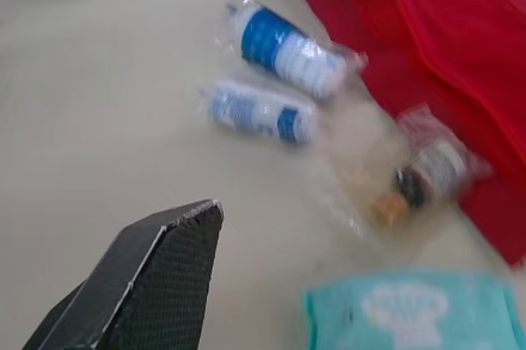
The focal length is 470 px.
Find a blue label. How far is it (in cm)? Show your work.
Pixel: (265, 31)
Edge pixels: (253, 63), (282, 19)
Span in the image = √((282 - 253)² + (63 - 19)²) = 53 px
Actual span ≈ 3.5 cm
Distance = focal length × actual span / span in the image = 470 × 3.5 / 53 = 31.0 cm
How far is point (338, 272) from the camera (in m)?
0.243
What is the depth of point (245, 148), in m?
0.283
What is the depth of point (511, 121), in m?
0.295
